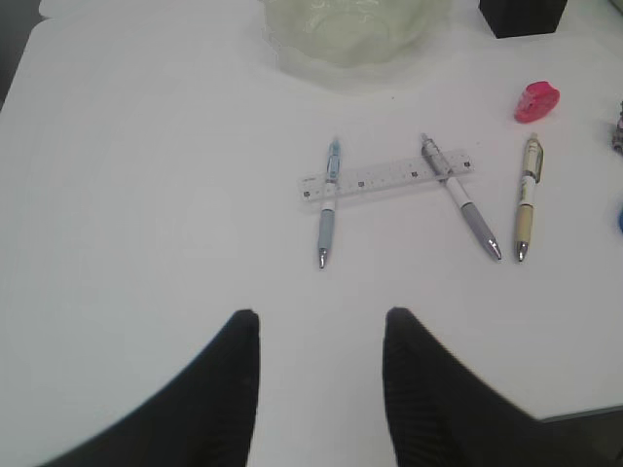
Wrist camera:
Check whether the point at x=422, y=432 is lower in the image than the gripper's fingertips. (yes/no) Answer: yes
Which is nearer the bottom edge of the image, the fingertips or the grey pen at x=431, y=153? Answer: the fingertips
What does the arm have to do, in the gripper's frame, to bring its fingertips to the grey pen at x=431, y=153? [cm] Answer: right 10.8 / down 3.3 / forward 34.3
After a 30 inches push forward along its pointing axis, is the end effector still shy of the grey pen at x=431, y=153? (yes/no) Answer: no
